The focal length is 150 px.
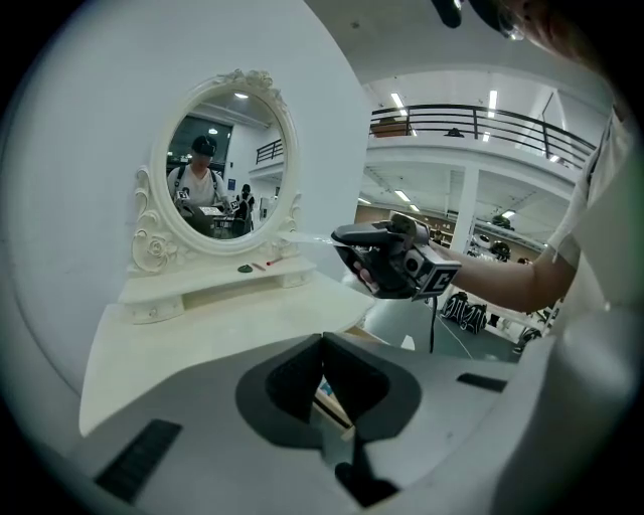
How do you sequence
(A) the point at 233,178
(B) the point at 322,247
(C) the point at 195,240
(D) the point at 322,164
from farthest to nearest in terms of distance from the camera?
(B) the point at 322,247 > (D) the point at 322,164 > (A) the point at 233,178 > (C) the point at 195,240

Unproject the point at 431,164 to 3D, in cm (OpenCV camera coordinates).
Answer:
(194.5, -163.7, 203.6)

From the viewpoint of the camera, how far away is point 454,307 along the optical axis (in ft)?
5.625

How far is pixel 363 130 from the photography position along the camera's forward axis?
35.81 inches

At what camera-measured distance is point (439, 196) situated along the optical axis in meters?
3.507

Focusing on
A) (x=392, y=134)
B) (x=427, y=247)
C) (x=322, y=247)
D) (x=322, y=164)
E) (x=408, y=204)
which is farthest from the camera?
(x=408, y=204)

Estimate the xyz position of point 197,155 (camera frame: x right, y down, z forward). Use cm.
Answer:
(-40.2, -34.3, 36.6)

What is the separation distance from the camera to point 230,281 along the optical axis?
45.5 cm

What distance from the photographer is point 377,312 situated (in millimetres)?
1989

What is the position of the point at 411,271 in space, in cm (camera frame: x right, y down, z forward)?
(12.8, 1.7, 19.2)

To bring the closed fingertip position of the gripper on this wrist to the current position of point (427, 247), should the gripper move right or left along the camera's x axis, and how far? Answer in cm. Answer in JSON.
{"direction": "right", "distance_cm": 14.6}

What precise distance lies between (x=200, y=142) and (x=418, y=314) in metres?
2.783

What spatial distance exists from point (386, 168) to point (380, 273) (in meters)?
3.956

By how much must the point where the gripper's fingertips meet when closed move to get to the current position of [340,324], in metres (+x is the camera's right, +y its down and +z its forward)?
(0.063, 0.165, 0.367)

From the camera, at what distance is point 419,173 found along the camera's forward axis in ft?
8.938

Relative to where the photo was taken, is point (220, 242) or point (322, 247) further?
point (322, 247)

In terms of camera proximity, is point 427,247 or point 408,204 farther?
point 408,204

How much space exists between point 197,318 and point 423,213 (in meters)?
5.995

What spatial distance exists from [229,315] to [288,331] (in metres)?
0.192

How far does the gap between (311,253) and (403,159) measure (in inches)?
108.36

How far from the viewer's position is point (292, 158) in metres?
0.584

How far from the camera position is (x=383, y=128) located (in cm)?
250.3

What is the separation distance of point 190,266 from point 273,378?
56.5 centimetres

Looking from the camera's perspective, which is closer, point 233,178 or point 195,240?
point 195,240

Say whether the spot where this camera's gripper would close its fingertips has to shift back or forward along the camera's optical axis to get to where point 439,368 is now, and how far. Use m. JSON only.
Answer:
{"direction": "back", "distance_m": 0.060}

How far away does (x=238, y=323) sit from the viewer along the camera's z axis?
0.399 m

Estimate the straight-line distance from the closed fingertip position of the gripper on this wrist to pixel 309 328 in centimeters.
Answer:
36.6
